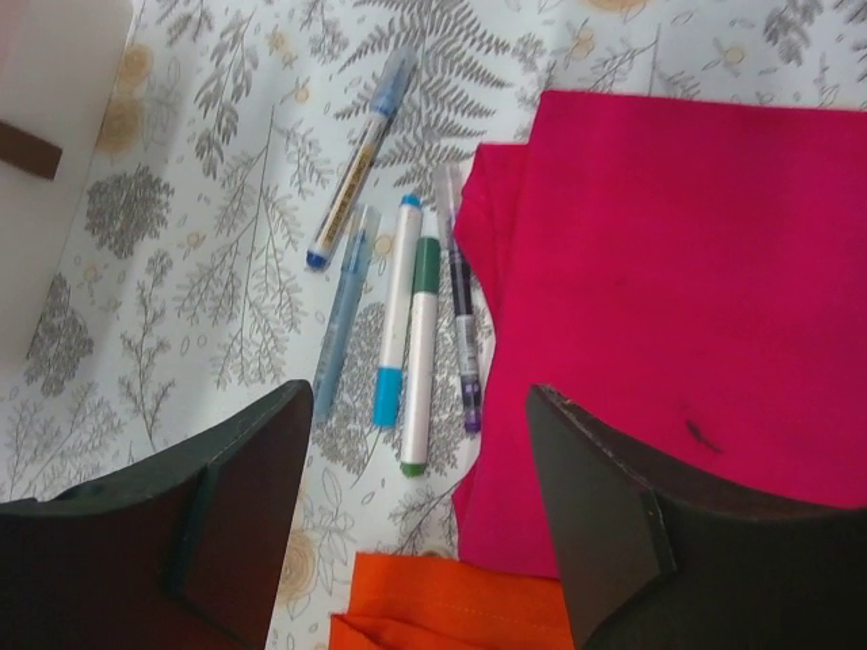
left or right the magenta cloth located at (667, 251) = right
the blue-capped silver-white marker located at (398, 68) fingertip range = 225 millimeters
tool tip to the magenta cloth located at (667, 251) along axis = 106 millimeters
